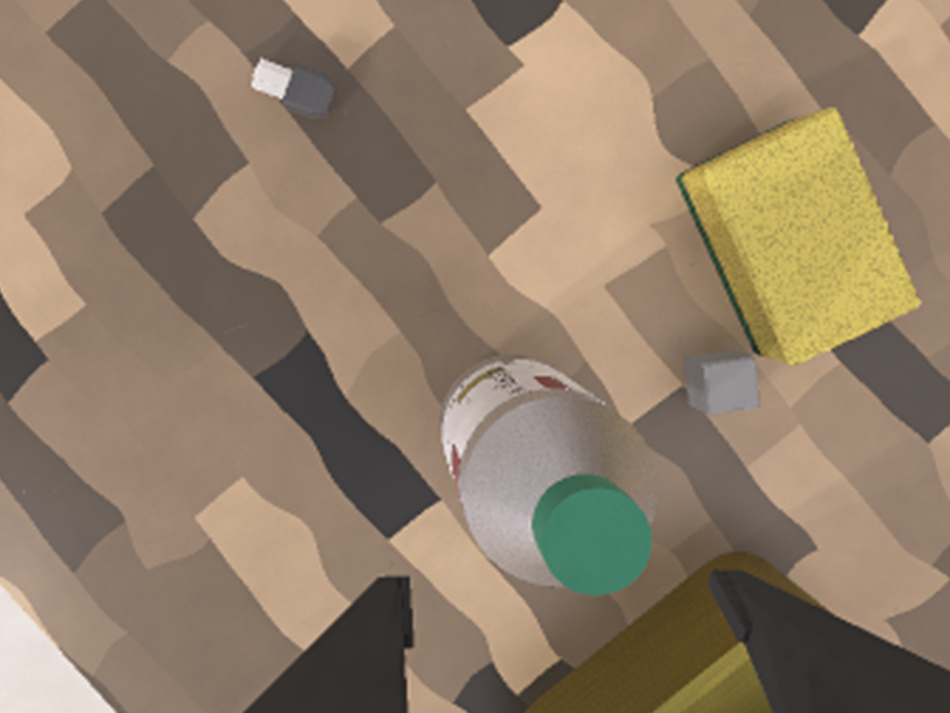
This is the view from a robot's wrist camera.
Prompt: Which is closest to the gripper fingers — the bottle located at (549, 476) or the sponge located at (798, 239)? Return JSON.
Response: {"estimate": "bottle"}

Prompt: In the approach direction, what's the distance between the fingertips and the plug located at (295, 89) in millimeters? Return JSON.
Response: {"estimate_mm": 208}

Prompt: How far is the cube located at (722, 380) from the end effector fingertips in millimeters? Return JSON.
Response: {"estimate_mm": 197}

